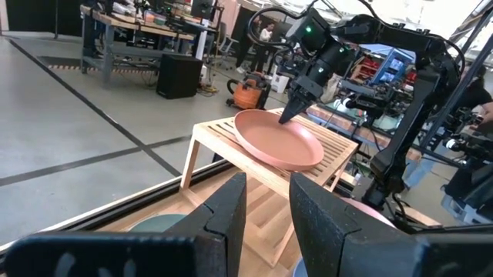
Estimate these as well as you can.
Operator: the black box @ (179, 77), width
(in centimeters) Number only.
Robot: 56.6
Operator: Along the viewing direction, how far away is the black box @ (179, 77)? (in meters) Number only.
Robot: 3.428
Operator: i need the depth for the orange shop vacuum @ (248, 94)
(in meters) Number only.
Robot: 3.644
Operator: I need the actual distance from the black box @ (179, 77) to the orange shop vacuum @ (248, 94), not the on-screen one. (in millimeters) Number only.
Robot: 998
